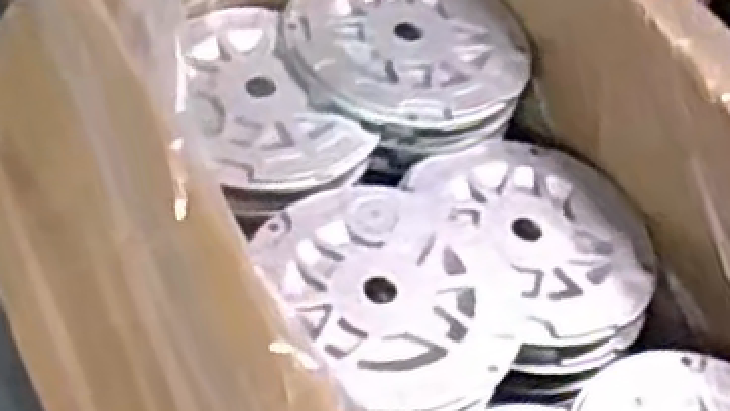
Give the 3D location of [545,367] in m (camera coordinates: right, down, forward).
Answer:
(0.090, 0.083, 0.613)

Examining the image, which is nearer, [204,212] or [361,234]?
[204,212]

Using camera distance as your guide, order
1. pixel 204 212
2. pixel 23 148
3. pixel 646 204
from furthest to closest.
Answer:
1. pixel 646 204
2. pixel 23 148
3. pixel 204 212

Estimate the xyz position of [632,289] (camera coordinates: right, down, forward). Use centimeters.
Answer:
(13.5, 4.4, 62.8)

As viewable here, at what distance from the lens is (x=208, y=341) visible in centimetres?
49.1

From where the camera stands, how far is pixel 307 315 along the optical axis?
56.9cm

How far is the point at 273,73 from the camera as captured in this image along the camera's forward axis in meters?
0.651

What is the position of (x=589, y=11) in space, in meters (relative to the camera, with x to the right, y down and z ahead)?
(0.117, -0.103, 0.657)

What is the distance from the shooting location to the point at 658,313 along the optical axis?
0.674m

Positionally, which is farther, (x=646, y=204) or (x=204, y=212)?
(x=646, y=204)

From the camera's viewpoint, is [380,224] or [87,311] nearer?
[87,311]

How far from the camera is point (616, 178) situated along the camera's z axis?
0.672 metres

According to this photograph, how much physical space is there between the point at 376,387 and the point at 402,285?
5.9cm

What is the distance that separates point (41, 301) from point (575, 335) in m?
0.264

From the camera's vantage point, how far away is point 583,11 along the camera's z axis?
2.170 ft

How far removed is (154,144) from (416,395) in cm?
16.8

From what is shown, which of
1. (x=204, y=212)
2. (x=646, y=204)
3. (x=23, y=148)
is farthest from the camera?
(x=646, y=204)

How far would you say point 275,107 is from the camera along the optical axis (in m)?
0.637

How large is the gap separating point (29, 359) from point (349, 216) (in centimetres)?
17.9

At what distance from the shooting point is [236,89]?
643 mm

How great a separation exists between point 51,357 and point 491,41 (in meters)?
0.310

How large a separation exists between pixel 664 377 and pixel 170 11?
0.982 feet

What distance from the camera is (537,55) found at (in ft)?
2.303
